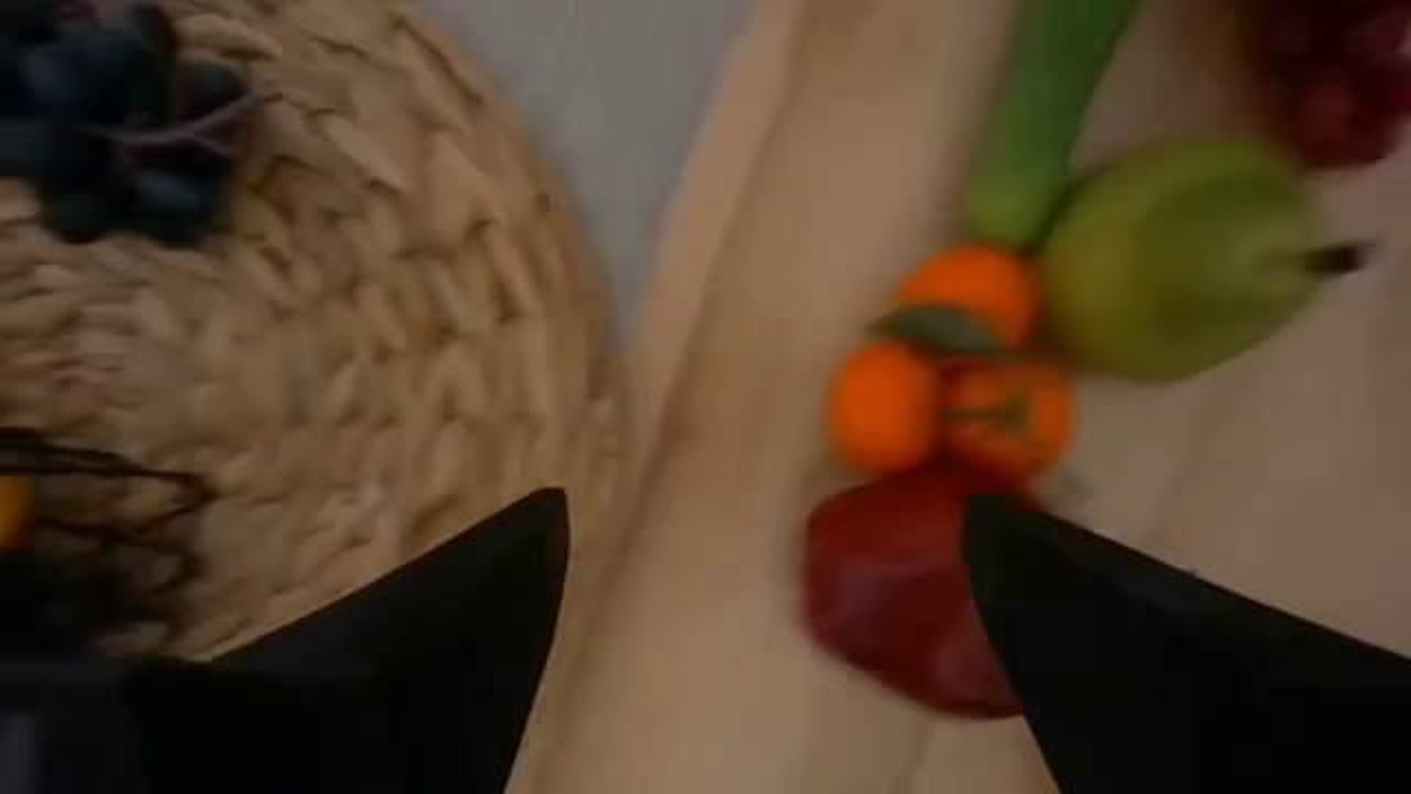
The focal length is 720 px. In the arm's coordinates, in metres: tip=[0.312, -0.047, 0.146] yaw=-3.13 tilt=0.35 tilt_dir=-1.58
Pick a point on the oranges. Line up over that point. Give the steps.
Oranges: pixel (953, 384)
Spot straight below the gripper: (736, 454)
Offset right in the image ≈ 0.069 m
Offset up in the image ≈ 0.025 m
Image right, in the arm's axes = (cos(yaw), sin(yaw)) = (cos(-3.13), sin(-3.13)) = (-1.000, -0.012)
Image up, in the arm's axes = (-sin(yaw), cos(yaw)) = (0.012, -1.000)
Move = offset right * image right + offset up * image up = 0.069 * (-1.000, -0.012) + 0.025 * (0.012, -1.000) = (-0.069, -0.026) m
Target = tip + move = (0.312, -0.047) + (-0.069, -0.026) = (0.243, -0.073) m
Distance to move = sqrt((-0.069)^2 + (-0.026)^2) = 0.074 m
Lined up already (within 0.02 m)? 0.074 >= 0.02, so no
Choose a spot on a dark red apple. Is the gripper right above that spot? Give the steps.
Dark red apple: pixel (905, 596)
Spot straight below the gripper: (736, 454)
Offset right in the image ≈ 0.046 m
Offset up in the image ≈ -0.037 m
Image right, in the arm's axes = (cos(yaw), sin(yaw)) = (cos(-3.13), sin(-3.13)) = (-1.000, -0.012)
Image up, in the arm's axes = (-sin(yaw), cos(yaw)) = (0.012, -1.000)
Move = offset right * image right + offset up * image up = 0.046 * (-1.000, -0.012) + (-0.037) * (0.012, -1.000) = (-0.046, 0.036) m
Target = tip + move = (0.312, -0.047) + (-0.046, 0.036) = (0.266, -0.011) m
Distance to move = sqrt((-0.046)^2 + 0.036^2) = 0.058 m
Lined up (within 0.02 m)? 0.058 >= 0.02, so no
